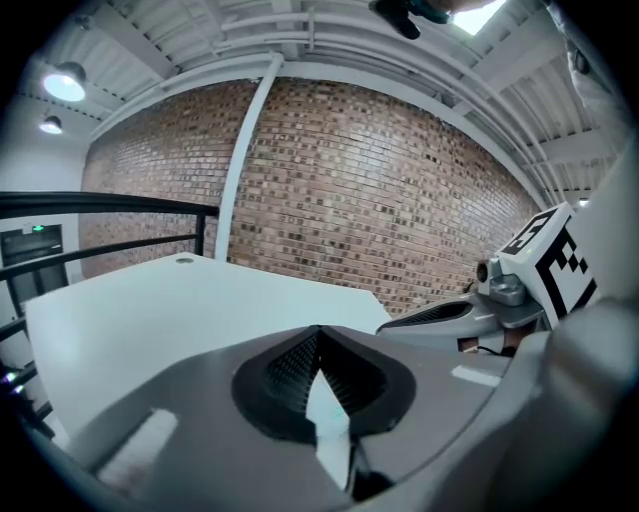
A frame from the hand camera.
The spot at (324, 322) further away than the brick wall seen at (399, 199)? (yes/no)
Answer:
No.
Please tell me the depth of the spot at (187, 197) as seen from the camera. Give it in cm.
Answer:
108 cm.
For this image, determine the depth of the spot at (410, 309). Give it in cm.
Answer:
129 cm.
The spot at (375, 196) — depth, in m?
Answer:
1.12 m.
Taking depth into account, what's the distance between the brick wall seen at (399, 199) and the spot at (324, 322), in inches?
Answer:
47 in.
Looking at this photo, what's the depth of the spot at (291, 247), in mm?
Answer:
1181 mm.
